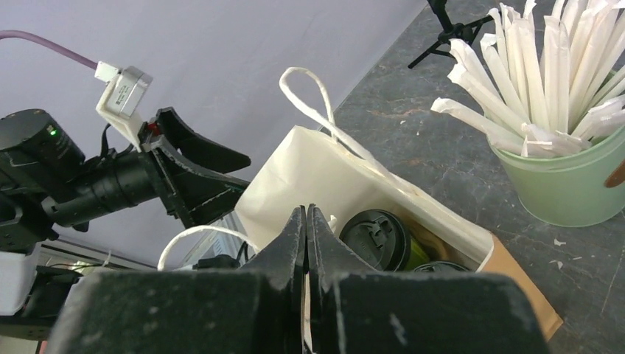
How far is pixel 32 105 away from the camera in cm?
57.2

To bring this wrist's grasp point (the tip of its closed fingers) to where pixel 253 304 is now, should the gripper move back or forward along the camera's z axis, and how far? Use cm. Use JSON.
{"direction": "back", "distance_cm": 11.6}

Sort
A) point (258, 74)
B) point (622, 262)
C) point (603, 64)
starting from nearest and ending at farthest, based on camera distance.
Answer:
point (603, 64), point (622, 262), point (258, 74)

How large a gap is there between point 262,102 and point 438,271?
573mm

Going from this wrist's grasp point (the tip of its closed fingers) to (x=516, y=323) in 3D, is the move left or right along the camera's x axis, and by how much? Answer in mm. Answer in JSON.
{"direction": "right", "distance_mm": 22}

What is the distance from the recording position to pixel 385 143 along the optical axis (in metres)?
0.598

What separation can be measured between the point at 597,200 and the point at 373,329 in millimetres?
390

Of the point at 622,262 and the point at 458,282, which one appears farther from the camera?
the point at 622,262

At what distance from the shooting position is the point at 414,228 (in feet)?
1.327

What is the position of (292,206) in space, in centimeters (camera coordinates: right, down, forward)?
(-2.0, 3.0, 34.6)

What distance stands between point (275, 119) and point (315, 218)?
68.1 cm

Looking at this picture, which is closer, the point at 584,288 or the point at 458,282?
the point at 458,282

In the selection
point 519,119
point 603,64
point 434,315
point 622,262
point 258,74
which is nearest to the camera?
point 434,315

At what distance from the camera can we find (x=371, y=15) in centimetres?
74.5

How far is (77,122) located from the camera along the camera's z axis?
2.012ft

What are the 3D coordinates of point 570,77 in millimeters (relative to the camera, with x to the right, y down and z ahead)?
(209, -81, 254)

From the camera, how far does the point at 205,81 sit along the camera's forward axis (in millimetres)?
673

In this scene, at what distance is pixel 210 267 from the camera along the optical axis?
1.741 ft

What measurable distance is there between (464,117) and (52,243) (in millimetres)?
833

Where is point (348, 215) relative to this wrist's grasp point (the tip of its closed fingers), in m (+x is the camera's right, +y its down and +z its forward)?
(0.047, 0.029, 0.241)

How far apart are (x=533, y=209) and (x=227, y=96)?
0.599 m

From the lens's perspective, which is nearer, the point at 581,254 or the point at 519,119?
the point at 519,119

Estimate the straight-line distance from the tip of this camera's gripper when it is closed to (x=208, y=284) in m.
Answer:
0.117

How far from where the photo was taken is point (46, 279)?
49.6cm

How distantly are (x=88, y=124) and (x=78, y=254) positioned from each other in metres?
0.307

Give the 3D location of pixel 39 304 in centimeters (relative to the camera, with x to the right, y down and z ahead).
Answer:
(-40.8, 18.9, 47.4)

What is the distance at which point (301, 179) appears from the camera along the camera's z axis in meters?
0.339
